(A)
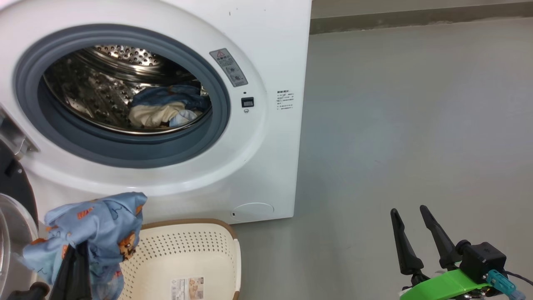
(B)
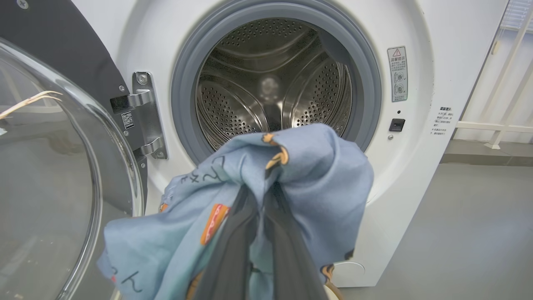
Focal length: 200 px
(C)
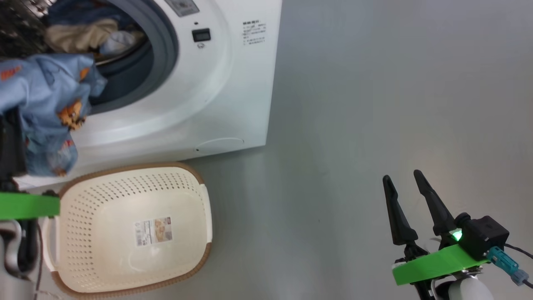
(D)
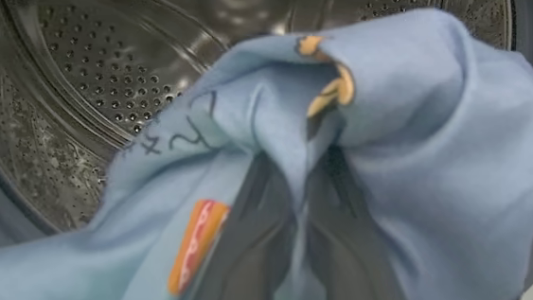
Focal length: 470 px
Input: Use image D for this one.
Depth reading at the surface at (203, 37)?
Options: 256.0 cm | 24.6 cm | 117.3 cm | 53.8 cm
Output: 53.8 cm
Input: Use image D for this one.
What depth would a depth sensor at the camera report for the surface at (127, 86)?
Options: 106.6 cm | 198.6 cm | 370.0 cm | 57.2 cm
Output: 57.2 cm
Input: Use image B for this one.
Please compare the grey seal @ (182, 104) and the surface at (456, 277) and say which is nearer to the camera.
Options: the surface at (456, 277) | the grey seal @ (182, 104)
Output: the grey seal @ (182, 104)
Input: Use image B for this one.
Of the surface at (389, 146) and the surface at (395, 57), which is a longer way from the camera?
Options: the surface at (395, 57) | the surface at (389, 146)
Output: the surface at (389, 146)
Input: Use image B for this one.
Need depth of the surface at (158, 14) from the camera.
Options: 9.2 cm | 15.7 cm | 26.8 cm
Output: 26.8 cm
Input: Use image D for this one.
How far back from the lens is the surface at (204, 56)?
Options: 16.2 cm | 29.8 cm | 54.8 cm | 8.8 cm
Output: 54.8 cm
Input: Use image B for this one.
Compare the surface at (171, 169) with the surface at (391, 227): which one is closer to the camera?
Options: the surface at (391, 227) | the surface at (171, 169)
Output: the surface at (171, 169)
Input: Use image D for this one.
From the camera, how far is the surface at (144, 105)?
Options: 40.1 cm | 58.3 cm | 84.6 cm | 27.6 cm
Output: 58.3 cm
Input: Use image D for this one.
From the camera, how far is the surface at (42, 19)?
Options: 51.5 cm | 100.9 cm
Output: 51.5 cm
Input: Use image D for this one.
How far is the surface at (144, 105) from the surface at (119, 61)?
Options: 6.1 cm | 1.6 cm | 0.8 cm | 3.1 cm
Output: 6.1 cm
